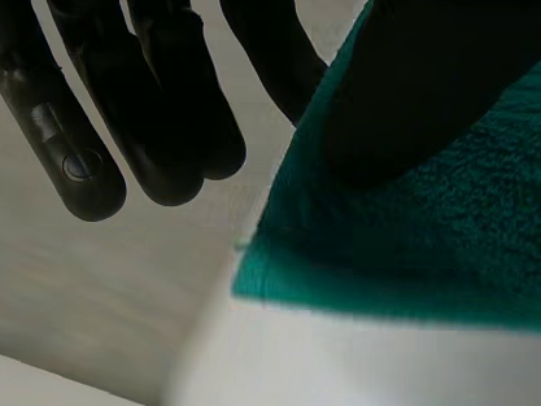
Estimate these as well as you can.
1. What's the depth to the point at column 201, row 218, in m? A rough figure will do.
0.62 meters
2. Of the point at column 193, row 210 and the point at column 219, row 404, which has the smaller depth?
The point at column 219, row 404
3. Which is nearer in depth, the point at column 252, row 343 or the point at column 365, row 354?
The point at column 365, row 354
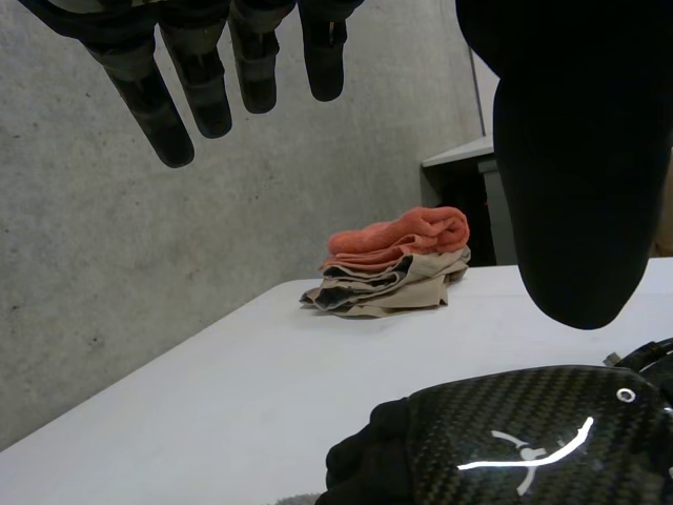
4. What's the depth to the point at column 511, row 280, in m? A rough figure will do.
0.63 meters
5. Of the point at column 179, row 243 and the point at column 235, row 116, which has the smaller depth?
The point at column 179, row 243
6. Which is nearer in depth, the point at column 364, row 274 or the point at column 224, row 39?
The point at column 364, row 274
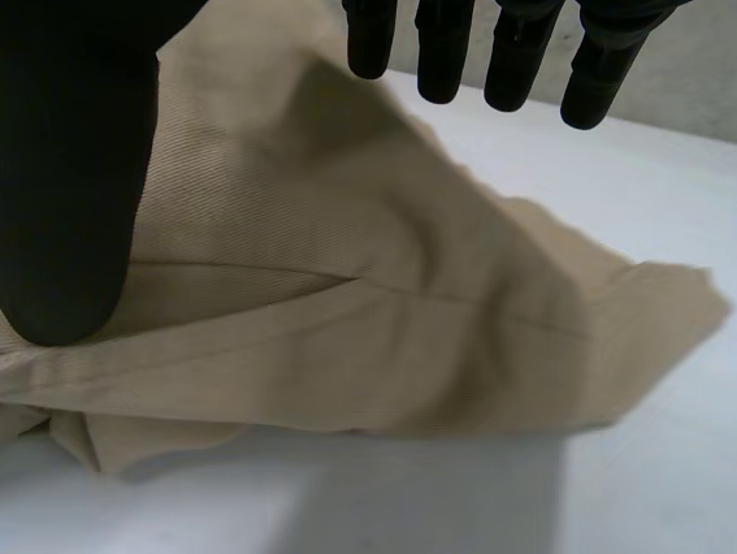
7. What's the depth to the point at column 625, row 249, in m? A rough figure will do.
0.30 meters
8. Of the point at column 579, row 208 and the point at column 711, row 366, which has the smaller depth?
The point at column 711, row 366
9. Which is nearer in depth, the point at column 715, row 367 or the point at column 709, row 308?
The point at column 715, row 367
